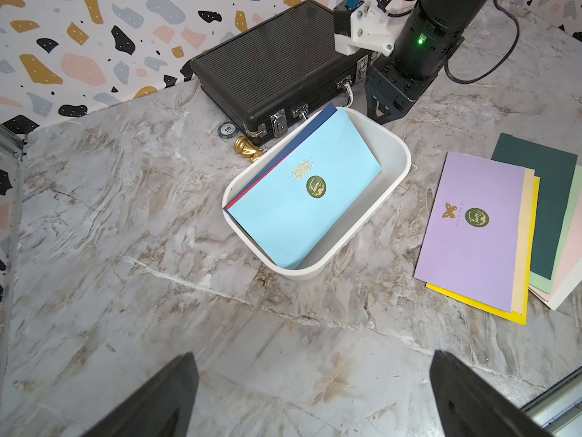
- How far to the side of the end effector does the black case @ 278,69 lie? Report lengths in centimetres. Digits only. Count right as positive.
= -5.9
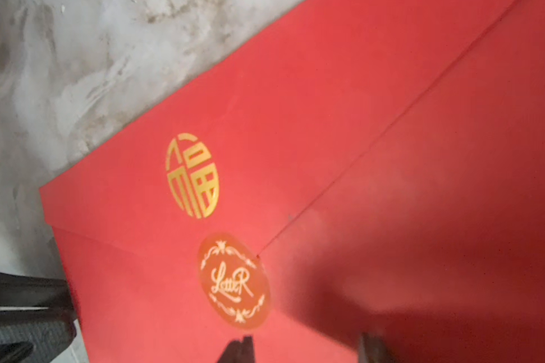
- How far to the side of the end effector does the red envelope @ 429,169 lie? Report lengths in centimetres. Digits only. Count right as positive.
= 2.4
